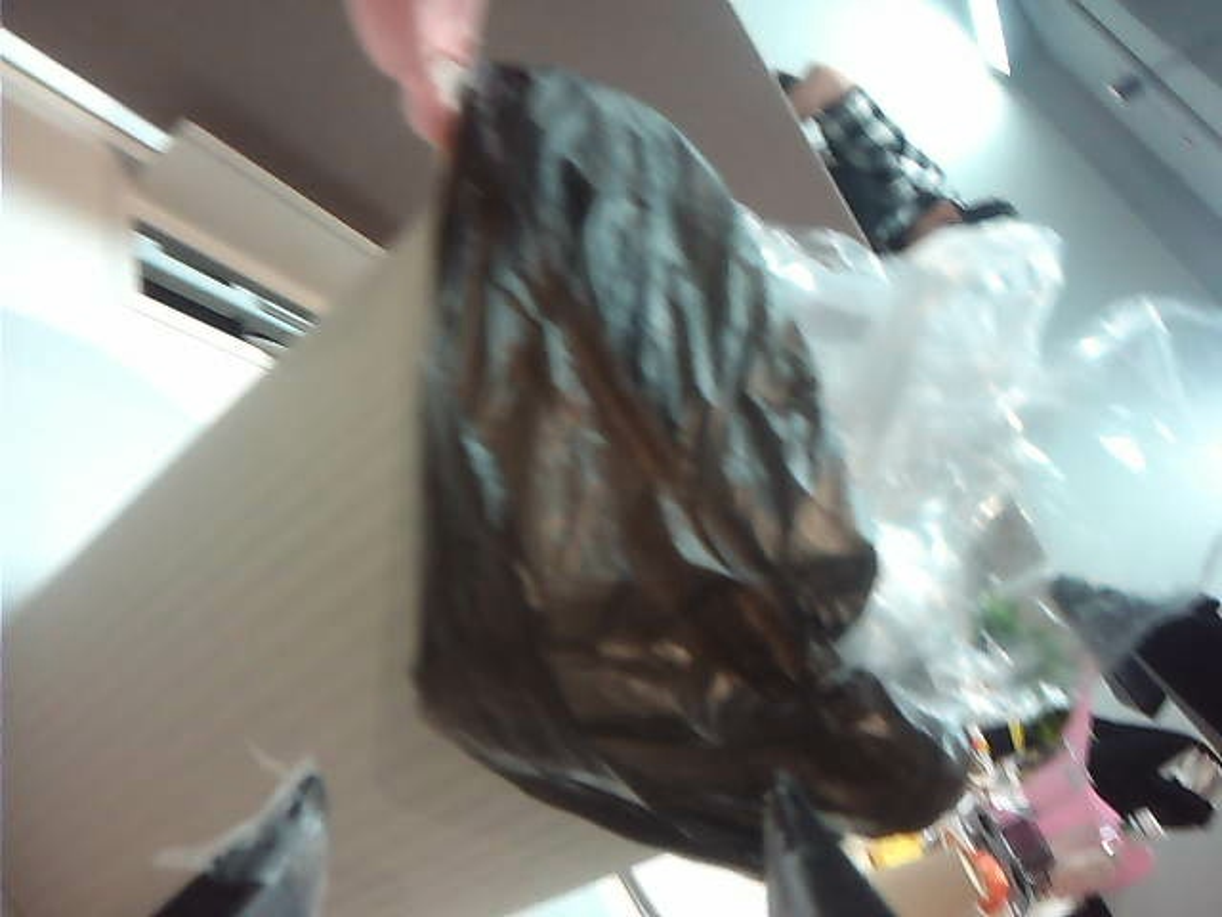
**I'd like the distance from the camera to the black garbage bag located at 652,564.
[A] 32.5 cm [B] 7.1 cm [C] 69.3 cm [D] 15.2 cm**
[D] 15.2 cm

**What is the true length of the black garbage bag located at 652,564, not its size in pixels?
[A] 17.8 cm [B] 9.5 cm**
[A] 17.8 cm

